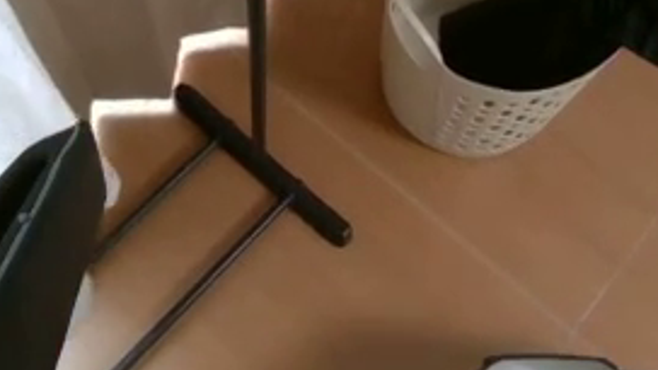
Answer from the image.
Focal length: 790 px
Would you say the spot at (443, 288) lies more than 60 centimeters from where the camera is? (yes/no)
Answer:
Yes.
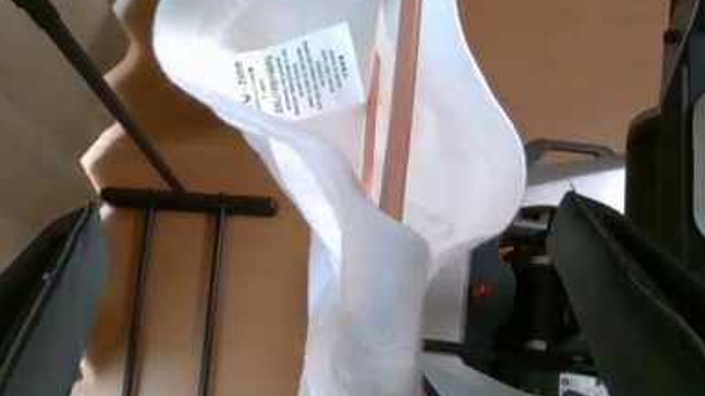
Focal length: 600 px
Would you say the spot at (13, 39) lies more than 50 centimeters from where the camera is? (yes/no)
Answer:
Yes.
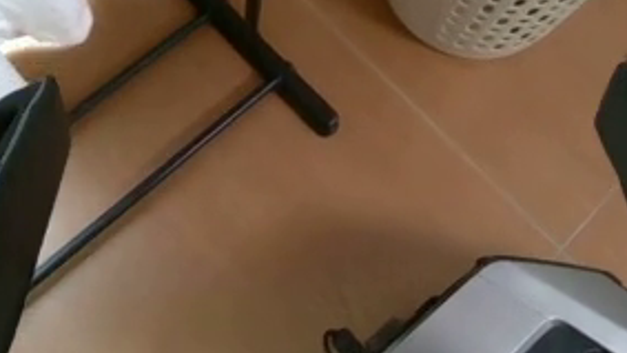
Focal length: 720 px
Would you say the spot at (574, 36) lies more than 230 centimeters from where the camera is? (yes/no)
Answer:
No.
